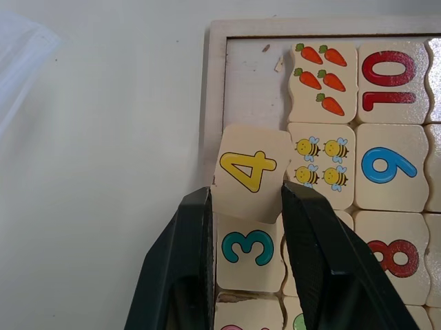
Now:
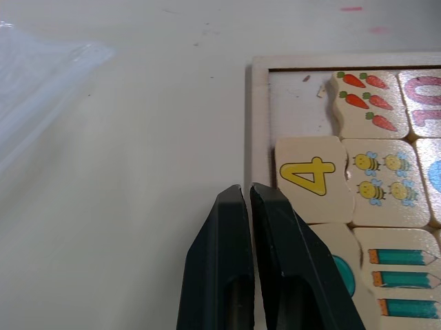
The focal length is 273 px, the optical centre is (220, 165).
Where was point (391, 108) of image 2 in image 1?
[344, 90]
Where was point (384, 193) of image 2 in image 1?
[318, 178]
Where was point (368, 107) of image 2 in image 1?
[320, 87]
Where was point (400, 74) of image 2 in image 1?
[361, 48]
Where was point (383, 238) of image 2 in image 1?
hidden
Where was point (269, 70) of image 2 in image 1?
[227, 38]
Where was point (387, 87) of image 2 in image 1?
[345, 64]
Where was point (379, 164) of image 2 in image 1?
[319, 150]
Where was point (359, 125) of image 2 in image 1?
[308, 108]
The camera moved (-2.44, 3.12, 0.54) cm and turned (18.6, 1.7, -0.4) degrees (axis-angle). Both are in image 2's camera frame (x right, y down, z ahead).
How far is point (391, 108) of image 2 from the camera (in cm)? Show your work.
In image 1: (344, 90)
Lens distortion: small
With the camera's turn undone = (344, 90) rotated by (-18.6, -1.7, 0.4) degrees = (331, 182)
Shift in y = 182 - 108 = 74 px
Pixels from centre = 182 - 165 = 17 px
Depth = (focal length * move down - pixels from centre * move ahead) / shift = (273 * 3.12 - 17 * 0.54) / 74 = (851.76 - 9.18) / 74 = 842.58 / 74 = 11.4 cm
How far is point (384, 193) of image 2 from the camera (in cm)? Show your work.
In image 1: (318, 178)
Lens distortion: small
With the camera's turn undone = (318, 178) rotated by (-18.6, -1.7, 0.4) degrees = (315, 272)
Shift in y = 272 - 193 = 79 px
Pixels from centre = 272 - 165 = 107 px
Depth = (focal length * move down - pixels from centre * move ahead) / shift = (273 * 3.12 - 107 * 0.54) / 79 = (851.76 - 57.78) / 79 = 793.98 / 79 = 10.1 cm
